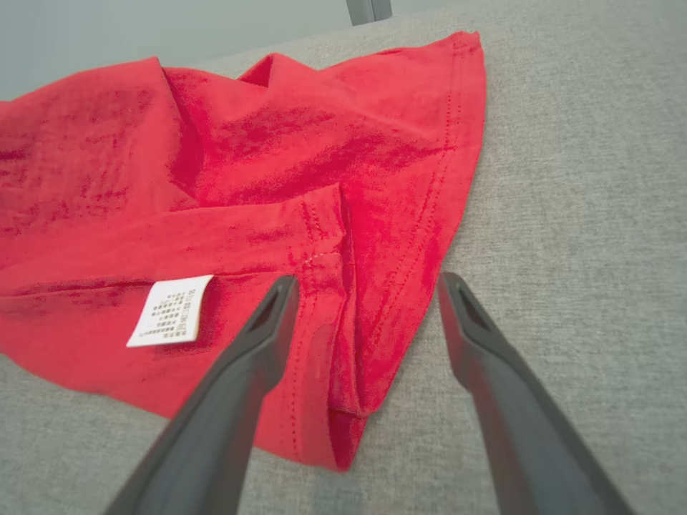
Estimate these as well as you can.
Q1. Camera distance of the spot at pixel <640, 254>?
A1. Approx. 120 millimeters

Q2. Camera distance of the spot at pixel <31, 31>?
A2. Approx. 673 millimeters

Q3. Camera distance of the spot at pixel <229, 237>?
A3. Approx. 155 millimeters

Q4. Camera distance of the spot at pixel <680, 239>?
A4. Approx. 118 millimeters

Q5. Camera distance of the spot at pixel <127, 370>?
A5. Approx. 147 millimeters

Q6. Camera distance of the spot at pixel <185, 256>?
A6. Approx. 157 millimeters

